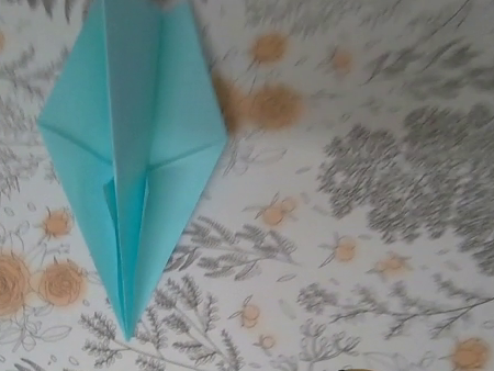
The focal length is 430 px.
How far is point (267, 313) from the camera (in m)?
0.259
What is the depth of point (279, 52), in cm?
27.0
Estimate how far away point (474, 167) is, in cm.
25.5
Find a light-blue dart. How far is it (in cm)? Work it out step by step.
Position in the image: (130, 152)
Edge pixels: (39, 114), (202, 191)
Size in the image = √((202 − 39)² + (191 − 114)²) = 180 px
True size ≈ 10.3 cm
Depth = focal length × true size / size in the image = 430 × 10.3 / 180 = 24.6 cm
